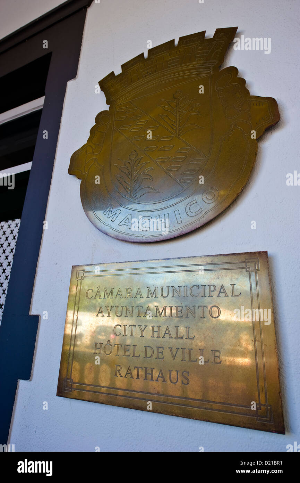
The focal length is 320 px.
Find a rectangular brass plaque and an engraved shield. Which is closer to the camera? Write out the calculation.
Rectangular brass plaque: at (176, 338), depth ≈ 62.7 cm
Engraved shield: at (171, 142), depth ≈ 78.4 cm
Depths: 62.7 < 78.4
Closer to the camera: rectangular brass plaque
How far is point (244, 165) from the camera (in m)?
0.674
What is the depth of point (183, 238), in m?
0.714
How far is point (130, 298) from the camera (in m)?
0.698
